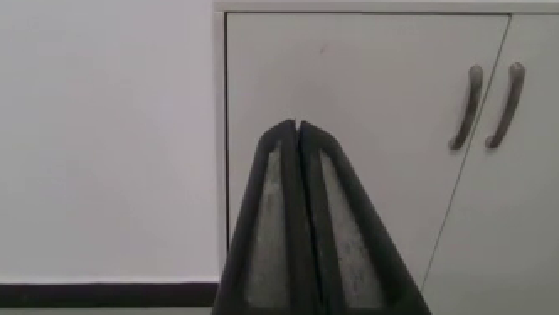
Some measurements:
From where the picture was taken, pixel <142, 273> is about 36.9 in away.
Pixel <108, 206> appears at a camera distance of 33.0 in.
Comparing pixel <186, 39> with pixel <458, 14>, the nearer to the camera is pixel <458, 14>.
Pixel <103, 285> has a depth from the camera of 36.9 in.
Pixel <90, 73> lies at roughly 27.4 in from the camera.
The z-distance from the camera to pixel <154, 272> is 36.9 in.
